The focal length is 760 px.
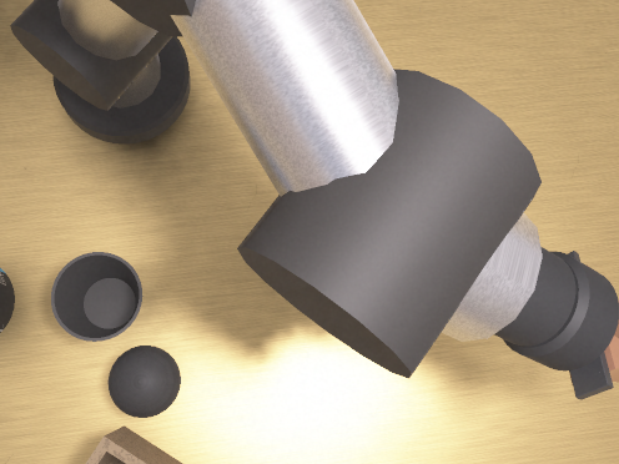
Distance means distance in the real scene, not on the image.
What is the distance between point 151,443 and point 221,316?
0.14m

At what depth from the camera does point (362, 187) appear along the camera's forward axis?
33.3 cm

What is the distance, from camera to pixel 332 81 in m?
0.33

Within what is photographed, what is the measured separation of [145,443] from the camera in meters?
0.71

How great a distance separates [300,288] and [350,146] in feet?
0.23

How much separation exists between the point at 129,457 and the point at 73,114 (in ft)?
1.12

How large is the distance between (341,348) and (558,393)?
0.754ft

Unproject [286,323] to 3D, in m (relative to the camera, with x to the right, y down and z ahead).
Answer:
(-0.023, 0.093, 0.770)

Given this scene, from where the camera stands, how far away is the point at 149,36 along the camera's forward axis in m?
0.56

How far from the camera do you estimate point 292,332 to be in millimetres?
769

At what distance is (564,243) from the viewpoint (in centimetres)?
81.5

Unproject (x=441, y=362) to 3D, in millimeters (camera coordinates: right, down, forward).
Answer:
(135, 133, 779)

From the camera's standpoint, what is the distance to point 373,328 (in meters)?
0.32

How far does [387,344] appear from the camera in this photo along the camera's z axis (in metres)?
0.33
